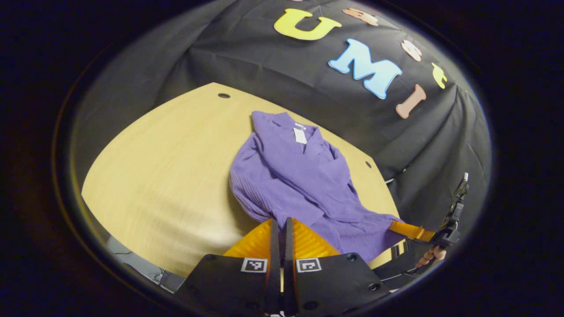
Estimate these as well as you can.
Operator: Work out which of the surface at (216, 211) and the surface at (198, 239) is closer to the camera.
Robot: surface at (198, 239)
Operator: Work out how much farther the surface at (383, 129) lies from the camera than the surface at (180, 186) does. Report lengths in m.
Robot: 0.542
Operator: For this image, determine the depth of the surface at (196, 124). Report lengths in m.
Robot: 0.362
